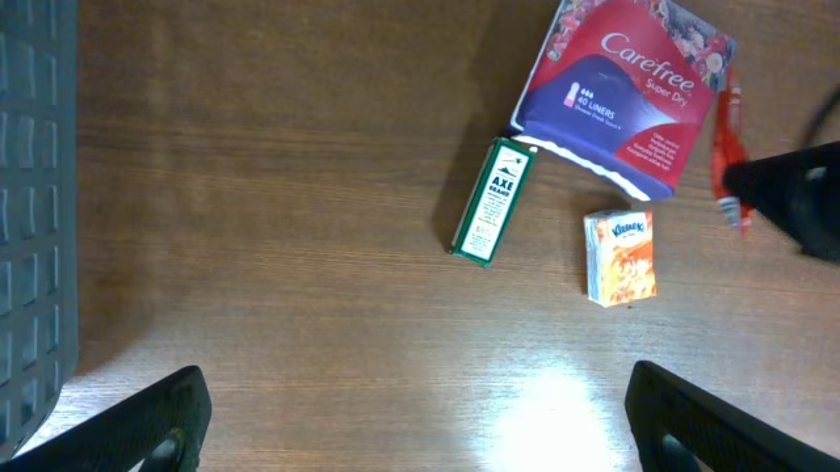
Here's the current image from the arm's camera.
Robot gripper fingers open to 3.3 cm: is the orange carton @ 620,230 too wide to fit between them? Yep
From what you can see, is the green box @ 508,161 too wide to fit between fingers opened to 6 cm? Nope
